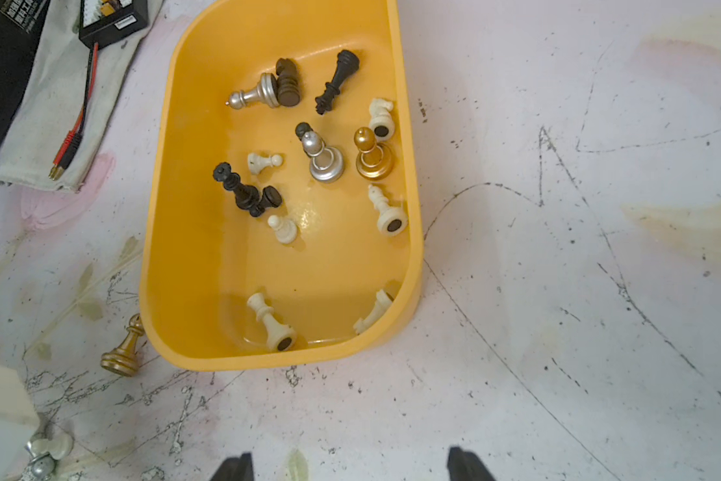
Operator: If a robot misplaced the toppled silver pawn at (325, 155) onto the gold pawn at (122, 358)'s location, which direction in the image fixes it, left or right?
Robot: Right
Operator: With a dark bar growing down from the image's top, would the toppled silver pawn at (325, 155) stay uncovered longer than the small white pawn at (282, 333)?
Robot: No
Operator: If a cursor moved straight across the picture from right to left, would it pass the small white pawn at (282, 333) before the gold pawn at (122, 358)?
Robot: Yes
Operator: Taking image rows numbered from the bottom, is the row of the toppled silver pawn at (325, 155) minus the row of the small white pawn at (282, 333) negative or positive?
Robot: Positive
